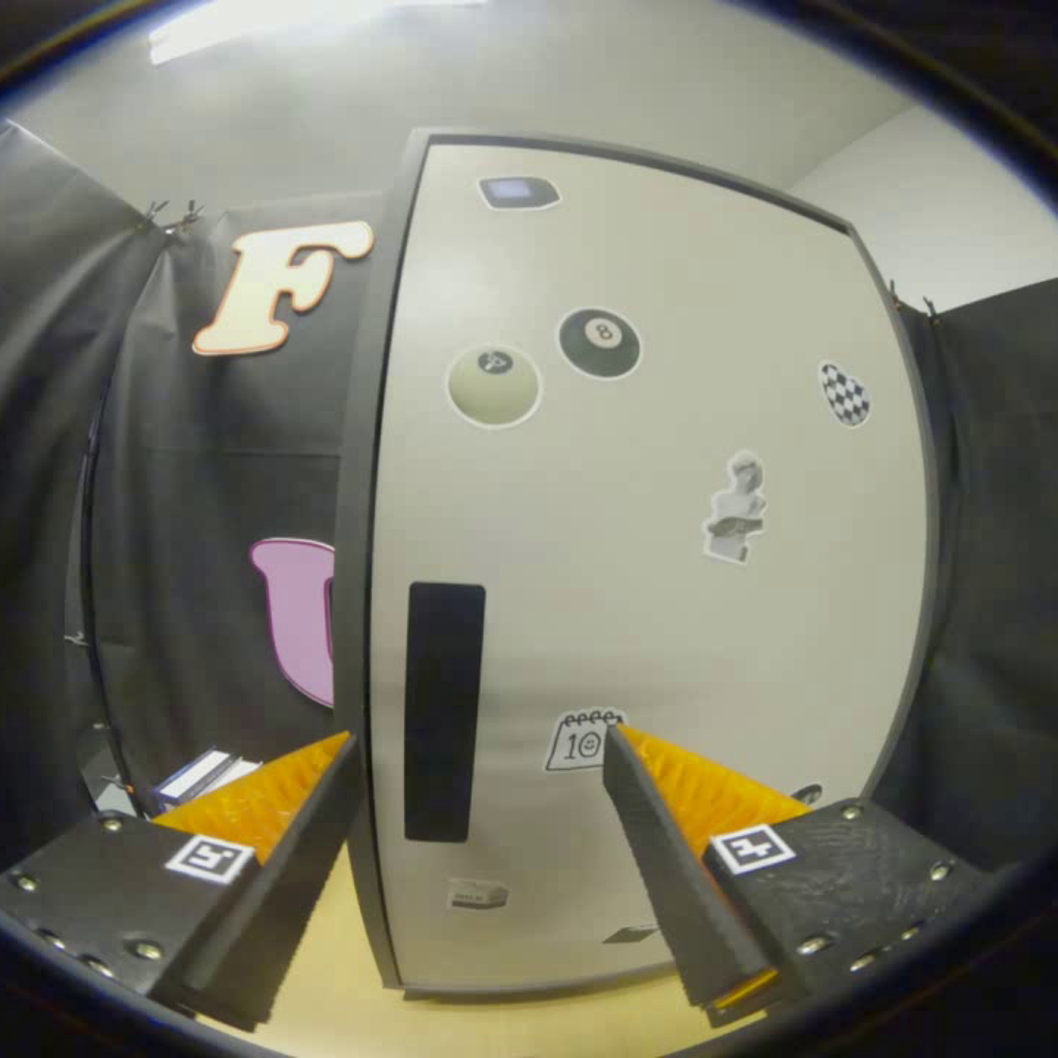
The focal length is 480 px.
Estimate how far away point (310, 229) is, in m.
0.68
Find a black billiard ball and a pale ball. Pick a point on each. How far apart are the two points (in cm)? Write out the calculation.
Black billiard ball: at (601, 343), depth ≈ 22.4 cm
Pale ball: at (494, 385), depth ≈ 21.8 cm
Offset across the image ≈ 6.5 cm
Depth offset = 22.4 - 21.8 = 0.6 cm
Straight-line distance = sqrt(offset across the image^2 + depth offset^2) = sqrt(6.5^2 + 0.6^2) = 6.5 cm
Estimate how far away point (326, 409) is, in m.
0.69
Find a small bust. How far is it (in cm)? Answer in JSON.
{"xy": [738, 507], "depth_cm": 23.0}
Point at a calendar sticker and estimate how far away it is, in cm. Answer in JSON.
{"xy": [581, 739], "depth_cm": 21.9}
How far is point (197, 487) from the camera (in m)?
0.67
